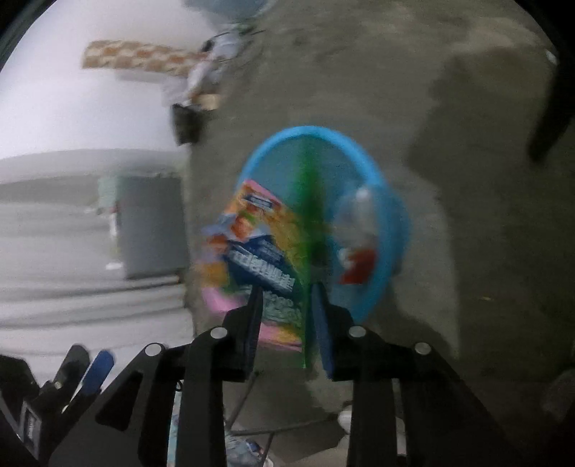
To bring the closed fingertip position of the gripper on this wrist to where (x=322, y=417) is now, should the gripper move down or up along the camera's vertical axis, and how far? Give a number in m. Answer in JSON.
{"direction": "down", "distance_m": 0.507}

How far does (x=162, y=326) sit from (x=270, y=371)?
83.7 cm

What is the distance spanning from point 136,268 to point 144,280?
28.6cm

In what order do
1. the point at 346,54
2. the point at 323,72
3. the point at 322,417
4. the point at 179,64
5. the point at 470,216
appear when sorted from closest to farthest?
the point at 470,216, the point at 346,54, the point at 323,72, the point at 322,417, the point at 179,64

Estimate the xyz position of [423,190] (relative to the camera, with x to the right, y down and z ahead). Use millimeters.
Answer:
(222, -73, 305)

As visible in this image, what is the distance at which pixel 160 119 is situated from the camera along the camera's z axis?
3.538 ft

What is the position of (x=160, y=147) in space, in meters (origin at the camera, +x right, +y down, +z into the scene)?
(-0.732, -0.516, 1.071)

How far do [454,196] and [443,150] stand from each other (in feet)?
0.249

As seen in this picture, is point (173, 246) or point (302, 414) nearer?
point (302, 414)

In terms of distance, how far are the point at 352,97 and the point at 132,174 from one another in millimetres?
1266

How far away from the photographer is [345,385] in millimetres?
437

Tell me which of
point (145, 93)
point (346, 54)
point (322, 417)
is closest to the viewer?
point (346, 54)

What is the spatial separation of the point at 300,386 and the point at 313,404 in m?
0.072

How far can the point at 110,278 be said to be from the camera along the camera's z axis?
106.6 centimetres

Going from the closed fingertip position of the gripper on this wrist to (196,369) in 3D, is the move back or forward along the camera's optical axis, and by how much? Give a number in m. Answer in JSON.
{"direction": "back", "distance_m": 0.071}

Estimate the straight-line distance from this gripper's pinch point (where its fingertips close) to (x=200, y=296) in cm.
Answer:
112.3

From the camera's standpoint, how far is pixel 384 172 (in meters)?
0.354

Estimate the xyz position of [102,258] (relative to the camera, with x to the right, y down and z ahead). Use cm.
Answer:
(-117.7, 14.0, 105.9)

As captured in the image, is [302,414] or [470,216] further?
[302,414]

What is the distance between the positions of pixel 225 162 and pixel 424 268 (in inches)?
29.63

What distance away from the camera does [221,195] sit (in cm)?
82.8

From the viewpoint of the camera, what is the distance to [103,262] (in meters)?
1.059

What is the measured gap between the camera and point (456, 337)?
259 mm

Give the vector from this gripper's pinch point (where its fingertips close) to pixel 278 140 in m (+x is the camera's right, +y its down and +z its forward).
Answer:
(-0.010, -0.148, 0.114)

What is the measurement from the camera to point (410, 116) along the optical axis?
11.78 inches

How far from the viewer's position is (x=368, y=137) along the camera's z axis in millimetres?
368

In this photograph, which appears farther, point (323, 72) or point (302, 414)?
point (302, 414)
